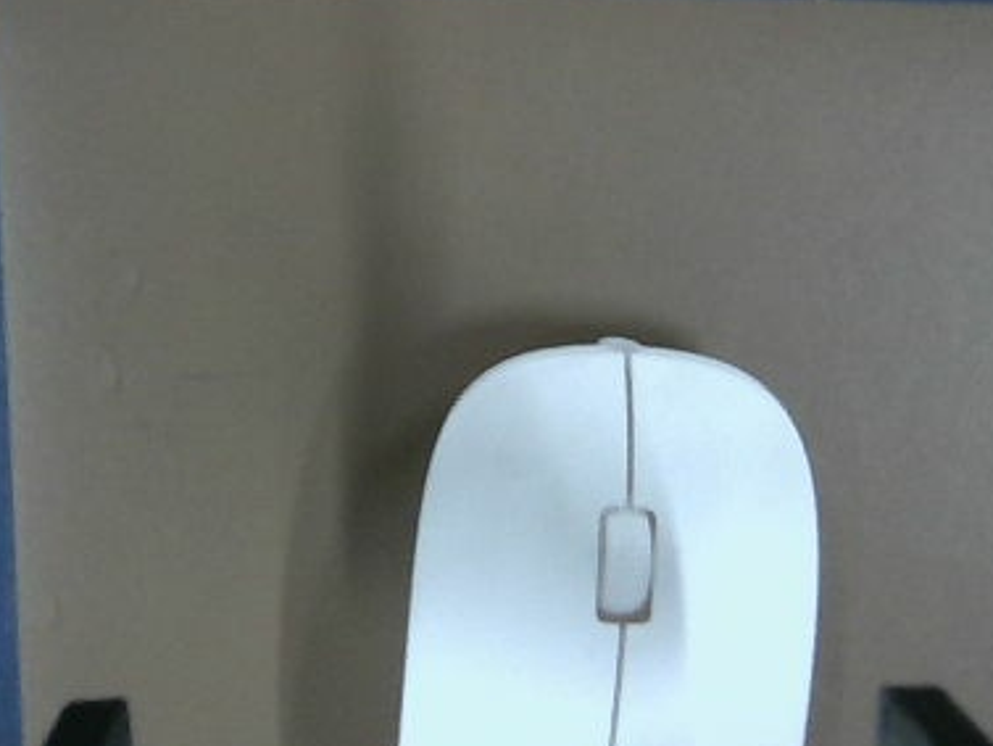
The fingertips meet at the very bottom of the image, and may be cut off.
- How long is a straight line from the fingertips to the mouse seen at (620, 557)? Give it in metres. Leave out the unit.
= 0.03
